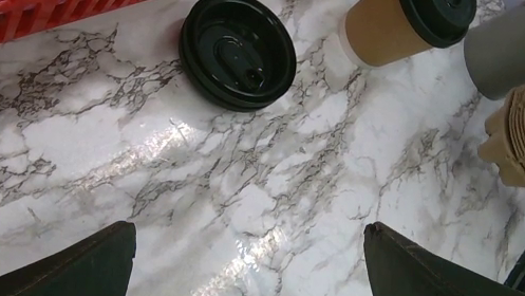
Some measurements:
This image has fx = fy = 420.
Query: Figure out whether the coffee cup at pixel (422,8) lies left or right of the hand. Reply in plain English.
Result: Right, that's it.
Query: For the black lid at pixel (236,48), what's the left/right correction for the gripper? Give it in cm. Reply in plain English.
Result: 1.7 cm left to line up with the black lid at pixel (236,48).
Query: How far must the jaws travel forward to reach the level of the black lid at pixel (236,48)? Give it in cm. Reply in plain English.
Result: 20.3 cm in the pointing direction.
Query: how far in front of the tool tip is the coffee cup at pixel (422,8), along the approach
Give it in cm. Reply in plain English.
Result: Roughly 23.6 cm.
